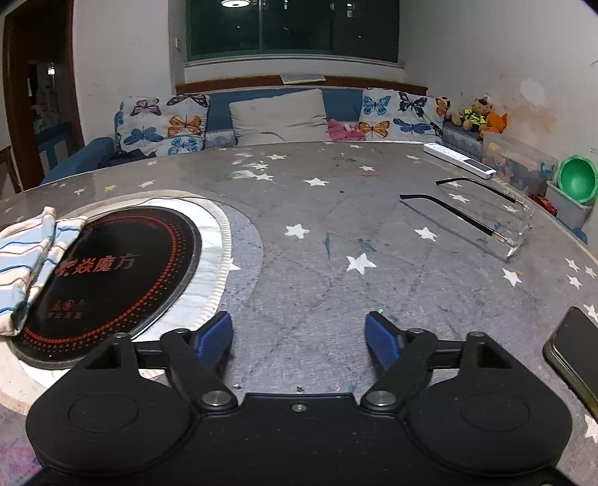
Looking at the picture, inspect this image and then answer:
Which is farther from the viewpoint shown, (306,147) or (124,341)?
(306,147)

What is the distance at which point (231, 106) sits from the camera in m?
1.56

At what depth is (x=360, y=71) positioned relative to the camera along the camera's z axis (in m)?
2.20

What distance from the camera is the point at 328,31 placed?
206.3 centimetres

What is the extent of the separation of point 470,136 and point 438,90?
75.3cm

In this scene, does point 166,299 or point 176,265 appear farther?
point 176,265

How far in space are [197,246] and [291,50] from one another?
2.64m

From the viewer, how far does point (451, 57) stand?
1.56m

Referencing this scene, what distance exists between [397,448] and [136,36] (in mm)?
2255

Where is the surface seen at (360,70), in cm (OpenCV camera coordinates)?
(56.4, -167.8, 219.3)

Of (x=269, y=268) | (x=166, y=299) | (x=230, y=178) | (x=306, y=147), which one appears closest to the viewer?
(x=166, y=299)

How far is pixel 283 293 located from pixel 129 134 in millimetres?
1762

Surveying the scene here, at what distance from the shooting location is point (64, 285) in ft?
0.62

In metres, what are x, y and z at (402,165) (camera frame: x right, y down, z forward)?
(0.170, -0.140, 0.429)

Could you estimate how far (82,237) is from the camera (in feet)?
0.84

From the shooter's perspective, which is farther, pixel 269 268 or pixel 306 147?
pixel 306 147

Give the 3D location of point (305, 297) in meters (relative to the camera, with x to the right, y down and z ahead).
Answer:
(0.004, 0.033, 0.191)

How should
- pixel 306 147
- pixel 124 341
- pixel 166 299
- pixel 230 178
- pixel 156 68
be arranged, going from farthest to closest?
pixel 156 68 → pixel 306 147 → pixel 230 178 → pixel 166 299 → pixel 124 341

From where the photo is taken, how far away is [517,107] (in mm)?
1156

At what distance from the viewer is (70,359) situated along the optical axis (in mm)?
132

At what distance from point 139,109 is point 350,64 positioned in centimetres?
185.0

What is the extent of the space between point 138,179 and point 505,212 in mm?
554

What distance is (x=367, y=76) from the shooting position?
87.81 inches
